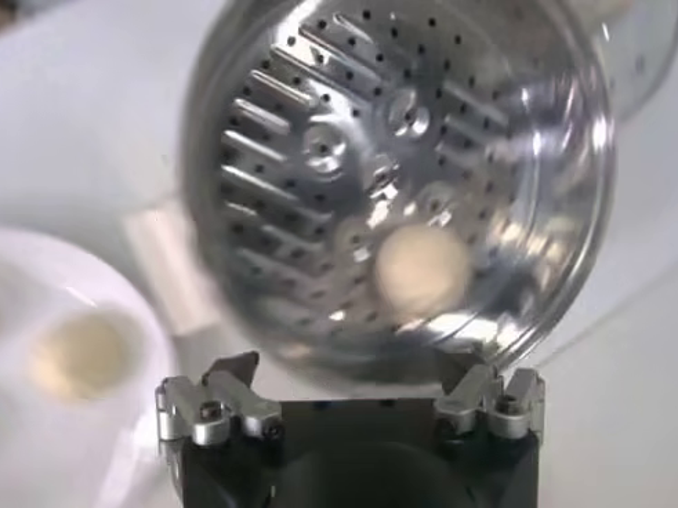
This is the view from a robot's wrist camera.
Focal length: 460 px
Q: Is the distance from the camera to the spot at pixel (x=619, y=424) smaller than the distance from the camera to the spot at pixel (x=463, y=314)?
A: no
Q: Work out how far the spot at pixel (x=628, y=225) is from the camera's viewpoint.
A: 623 mm
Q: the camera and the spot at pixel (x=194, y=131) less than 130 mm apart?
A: no
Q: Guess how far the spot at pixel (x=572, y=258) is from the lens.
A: 335 mm
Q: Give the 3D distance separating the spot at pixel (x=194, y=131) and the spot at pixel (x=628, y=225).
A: 605 mm
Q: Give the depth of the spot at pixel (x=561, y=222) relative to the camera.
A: 357 mm
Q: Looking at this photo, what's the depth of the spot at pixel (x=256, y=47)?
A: 320 mm
